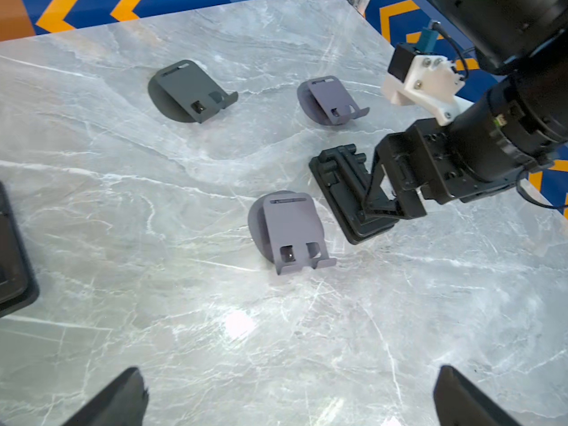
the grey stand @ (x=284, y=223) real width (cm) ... 7
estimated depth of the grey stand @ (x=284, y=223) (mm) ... 304
